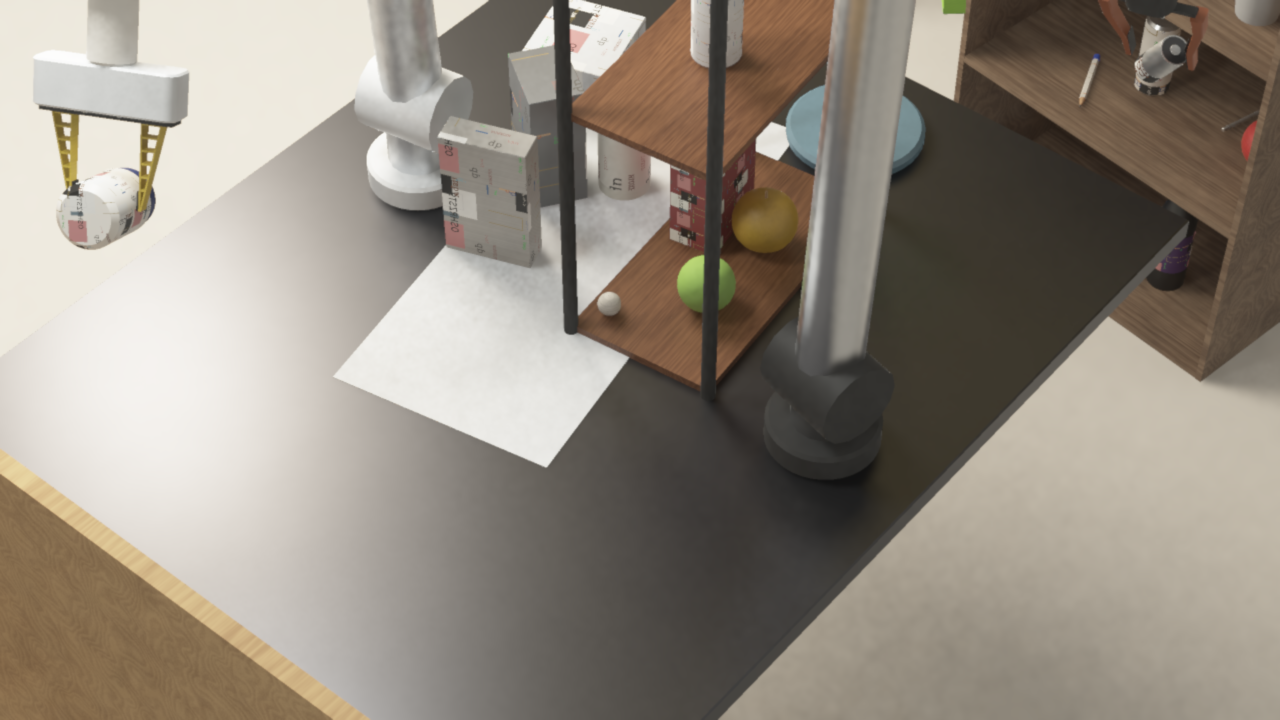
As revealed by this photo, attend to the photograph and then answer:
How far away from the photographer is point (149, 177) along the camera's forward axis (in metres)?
2.323

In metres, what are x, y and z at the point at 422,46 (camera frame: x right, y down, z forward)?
(-0.240, -0.345, 2.723)

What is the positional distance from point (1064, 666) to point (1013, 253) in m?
0.814

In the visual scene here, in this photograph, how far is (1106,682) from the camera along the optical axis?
11.116 feet

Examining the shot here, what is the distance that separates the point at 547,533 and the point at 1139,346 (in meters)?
1.554

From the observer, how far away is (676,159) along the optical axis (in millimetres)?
2456

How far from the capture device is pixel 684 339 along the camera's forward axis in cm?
271.7

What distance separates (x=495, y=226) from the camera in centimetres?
277.5

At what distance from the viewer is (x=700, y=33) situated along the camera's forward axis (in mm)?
2517

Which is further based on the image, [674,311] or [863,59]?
[674,311]

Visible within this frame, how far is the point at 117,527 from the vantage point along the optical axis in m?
2.551

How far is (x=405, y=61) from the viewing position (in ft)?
8.956

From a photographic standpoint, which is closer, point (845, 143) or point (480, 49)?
point (845, 143)

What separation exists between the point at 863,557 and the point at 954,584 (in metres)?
1.005

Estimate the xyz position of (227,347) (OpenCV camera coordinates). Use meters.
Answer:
(-0.455, -0.014, 2.724)

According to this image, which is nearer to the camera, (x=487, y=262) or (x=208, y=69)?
(x=487, y=262)

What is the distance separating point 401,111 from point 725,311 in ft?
1.408

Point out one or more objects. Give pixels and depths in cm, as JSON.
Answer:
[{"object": "ball", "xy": [609, 303], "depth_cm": 272.3}, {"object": "battery", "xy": [1161, 59], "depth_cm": 256.1}]
